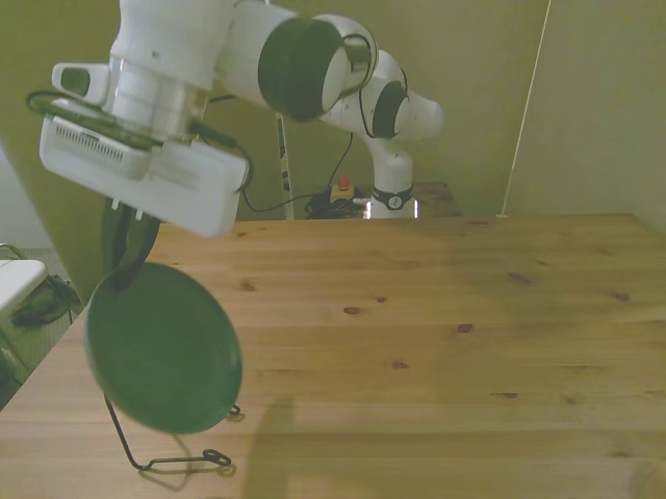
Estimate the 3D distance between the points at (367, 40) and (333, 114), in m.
0.167
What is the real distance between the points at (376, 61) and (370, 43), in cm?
3.8
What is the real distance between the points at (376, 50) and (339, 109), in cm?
12.8
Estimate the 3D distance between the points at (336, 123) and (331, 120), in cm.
1.2
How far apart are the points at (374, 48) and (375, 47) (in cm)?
0.8
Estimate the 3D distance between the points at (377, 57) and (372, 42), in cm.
3.2
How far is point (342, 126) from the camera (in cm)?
78.9
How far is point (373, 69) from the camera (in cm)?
67.1
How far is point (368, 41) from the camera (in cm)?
63.2
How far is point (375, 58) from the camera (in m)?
0.660
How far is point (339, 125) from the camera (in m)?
0.791
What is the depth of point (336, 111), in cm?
76.2
